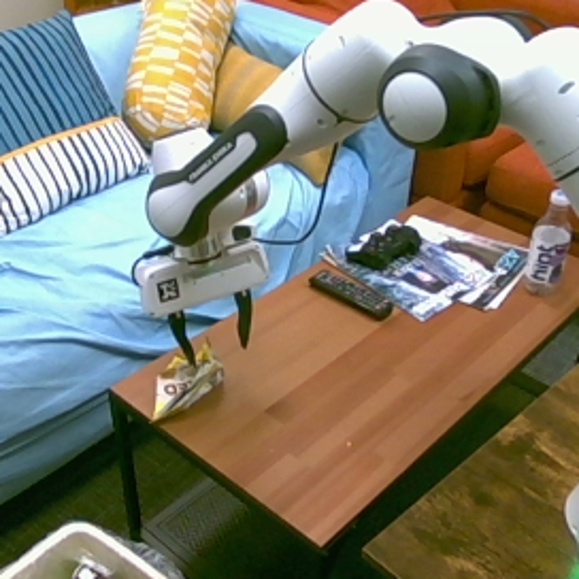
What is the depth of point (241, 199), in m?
1.109
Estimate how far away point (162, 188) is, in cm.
106.1
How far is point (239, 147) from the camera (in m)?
0.981
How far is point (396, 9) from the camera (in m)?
0.883
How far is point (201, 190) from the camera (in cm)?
103.0
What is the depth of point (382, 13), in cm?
87.8
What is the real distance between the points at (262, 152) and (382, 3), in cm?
20.7
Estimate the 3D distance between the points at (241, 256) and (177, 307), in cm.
12.3
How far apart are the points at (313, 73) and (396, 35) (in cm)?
10.4
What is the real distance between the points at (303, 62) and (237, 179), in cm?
15.5
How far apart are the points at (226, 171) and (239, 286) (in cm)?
30.4
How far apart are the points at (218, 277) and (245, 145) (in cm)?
31.9
